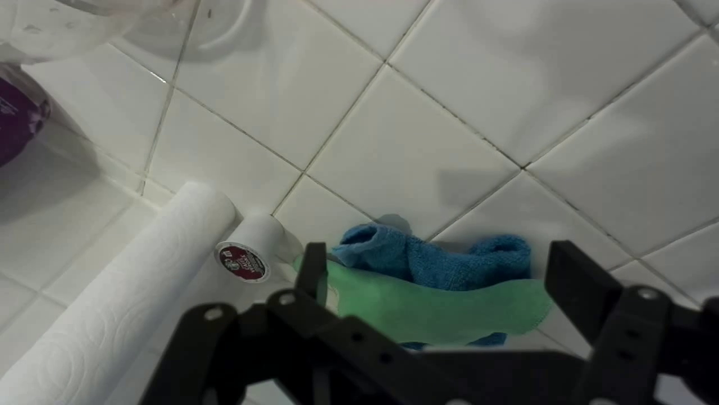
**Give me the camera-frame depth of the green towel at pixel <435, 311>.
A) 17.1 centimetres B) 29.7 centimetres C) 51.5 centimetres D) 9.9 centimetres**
B

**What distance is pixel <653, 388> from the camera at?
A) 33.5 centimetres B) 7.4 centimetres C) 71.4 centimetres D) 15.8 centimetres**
B

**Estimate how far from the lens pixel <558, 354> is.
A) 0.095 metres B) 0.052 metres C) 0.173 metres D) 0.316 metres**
A

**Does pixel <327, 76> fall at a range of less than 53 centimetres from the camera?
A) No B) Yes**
B

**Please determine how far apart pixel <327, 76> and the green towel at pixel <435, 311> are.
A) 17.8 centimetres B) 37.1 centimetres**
A

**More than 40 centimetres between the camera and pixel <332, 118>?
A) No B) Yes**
A

